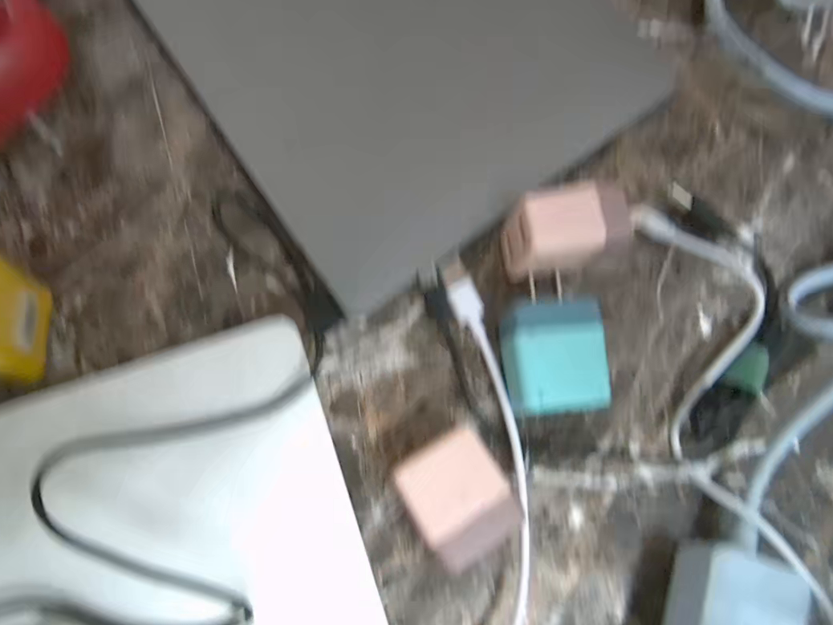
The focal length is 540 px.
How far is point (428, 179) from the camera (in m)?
0.265
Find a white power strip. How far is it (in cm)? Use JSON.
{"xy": [741, 606], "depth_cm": 22.2}
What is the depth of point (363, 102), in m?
0.270
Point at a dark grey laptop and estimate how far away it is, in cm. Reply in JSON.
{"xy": [398, 100], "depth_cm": 27.1}
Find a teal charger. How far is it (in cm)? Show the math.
Pixel: (548, 334)
Opposite edges: (549, 302), (560, 412)
Apparent size = √((560 - 549)² + (412 - 302)²) = 111 px
Real size ≈ 4.6 cm
Depth = focal length × real size / apparent size = 540 × 4.6 / 111 = 22.4 cm
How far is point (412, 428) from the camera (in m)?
0.255
